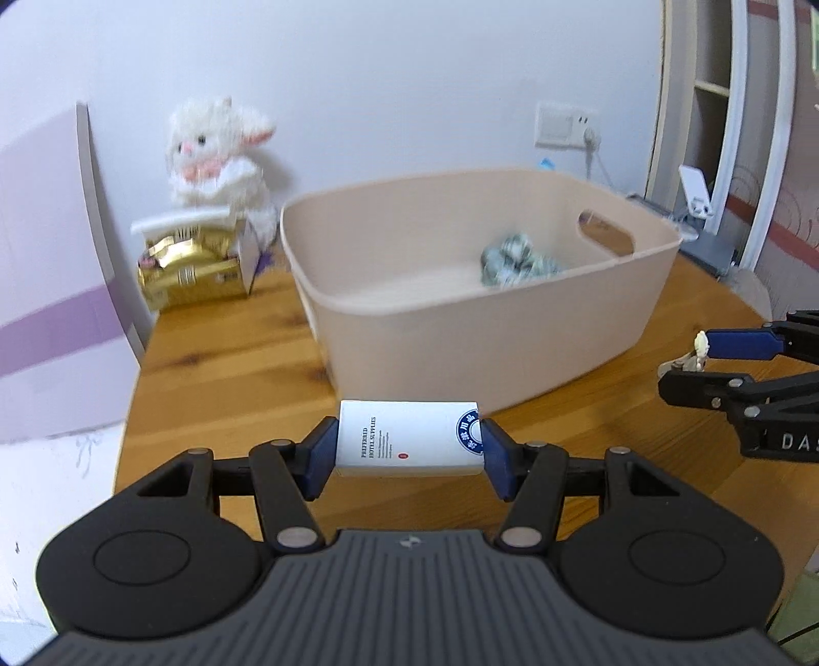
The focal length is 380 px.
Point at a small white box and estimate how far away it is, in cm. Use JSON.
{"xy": [408, 441], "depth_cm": 14.2}
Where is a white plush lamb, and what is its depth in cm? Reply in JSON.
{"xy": [218, 153], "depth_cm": 39.3}
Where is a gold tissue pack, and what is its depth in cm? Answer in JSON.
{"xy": [191, 267], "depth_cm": 35.7}
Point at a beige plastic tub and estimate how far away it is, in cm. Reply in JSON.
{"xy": [512, 328], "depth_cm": 19.2}
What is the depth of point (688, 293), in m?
0.39
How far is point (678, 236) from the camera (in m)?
0.24
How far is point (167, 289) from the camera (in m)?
0.35
